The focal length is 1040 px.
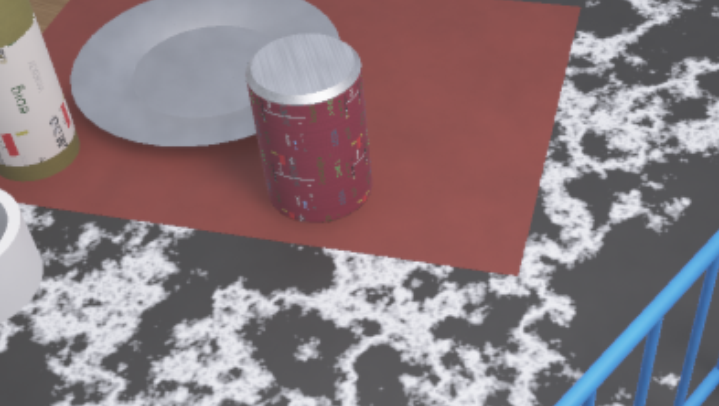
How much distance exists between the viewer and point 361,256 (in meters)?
0.70

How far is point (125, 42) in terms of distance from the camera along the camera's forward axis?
88.2 centimetres

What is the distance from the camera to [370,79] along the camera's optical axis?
839 millimetres

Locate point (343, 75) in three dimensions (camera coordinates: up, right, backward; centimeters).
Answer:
(7.9, -1.0, -66.0)

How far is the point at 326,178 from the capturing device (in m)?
0.69

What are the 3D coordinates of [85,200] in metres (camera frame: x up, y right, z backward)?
(0.001, -0.196, -0.760)

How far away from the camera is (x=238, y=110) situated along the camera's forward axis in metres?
0.81

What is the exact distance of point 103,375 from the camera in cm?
64.1

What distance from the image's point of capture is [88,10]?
0.94m

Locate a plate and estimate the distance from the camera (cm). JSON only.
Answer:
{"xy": [185, 63], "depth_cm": 86.6}

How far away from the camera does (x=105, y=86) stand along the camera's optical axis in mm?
839
